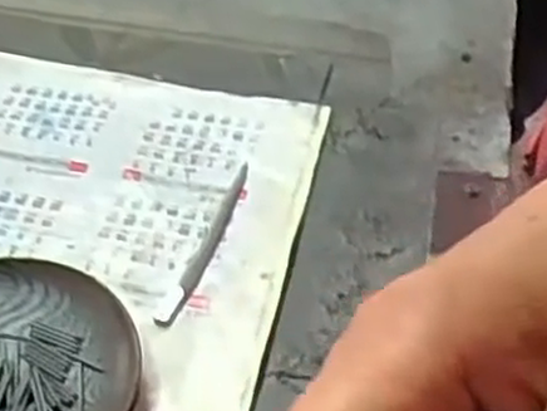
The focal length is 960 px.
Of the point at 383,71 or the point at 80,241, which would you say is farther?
the point at 383,71

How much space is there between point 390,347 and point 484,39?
1.392 feet

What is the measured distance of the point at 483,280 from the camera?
18.2 cm

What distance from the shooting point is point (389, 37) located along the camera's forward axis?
57.2cm

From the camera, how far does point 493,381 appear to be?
0.178 m

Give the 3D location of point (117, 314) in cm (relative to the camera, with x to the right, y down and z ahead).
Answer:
(-6.4, 4.5, 39.0)

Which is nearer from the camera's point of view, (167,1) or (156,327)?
(156,327)

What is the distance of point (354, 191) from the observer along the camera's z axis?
1.548 feet

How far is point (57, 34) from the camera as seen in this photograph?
1.873ft

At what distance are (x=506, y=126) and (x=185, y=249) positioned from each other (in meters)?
0.187

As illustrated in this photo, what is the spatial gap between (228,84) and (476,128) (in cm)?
13.6

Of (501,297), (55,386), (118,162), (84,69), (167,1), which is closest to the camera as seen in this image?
(501,297)

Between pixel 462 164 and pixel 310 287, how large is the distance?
11.6cm

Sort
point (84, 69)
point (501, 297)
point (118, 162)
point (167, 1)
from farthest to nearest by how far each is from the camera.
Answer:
point (167, 1) → point (84, 69) → point (118, 162) → point (501, 297)

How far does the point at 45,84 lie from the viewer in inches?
20.81

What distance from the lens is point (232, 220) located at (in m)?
0.455

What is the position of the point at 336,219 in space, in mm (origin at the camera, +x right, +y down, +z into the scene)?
(30, 7, 457)

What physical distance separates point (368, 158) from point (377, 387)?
33.0cm

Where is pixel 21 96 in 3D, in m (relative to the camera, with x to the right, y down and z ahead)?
(-0.139, -0.060, 0.524)

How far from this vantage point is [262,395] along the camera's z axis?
0.380 m

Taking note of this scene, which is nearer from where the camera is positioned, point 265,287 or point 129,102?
point 265,287

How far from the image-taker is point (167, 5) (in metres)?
0.610

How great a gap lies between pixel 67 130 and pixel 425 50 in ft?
0.692
